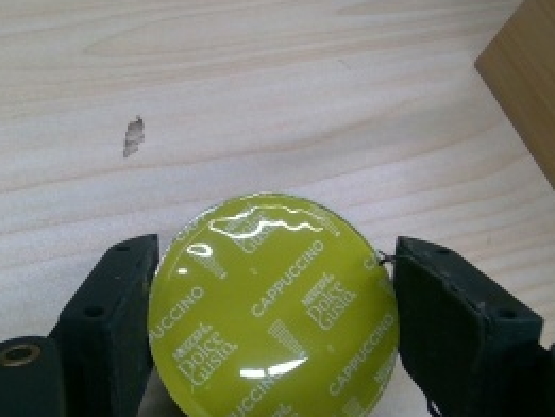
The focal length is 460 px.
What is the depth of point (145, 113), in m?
0.15
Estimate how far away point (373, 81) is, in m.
0.17
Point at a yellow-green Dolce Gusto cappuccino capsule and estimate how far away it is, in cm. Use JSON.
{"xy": [273, 318], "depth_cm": 8.4}
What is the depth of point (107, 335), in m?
0.07
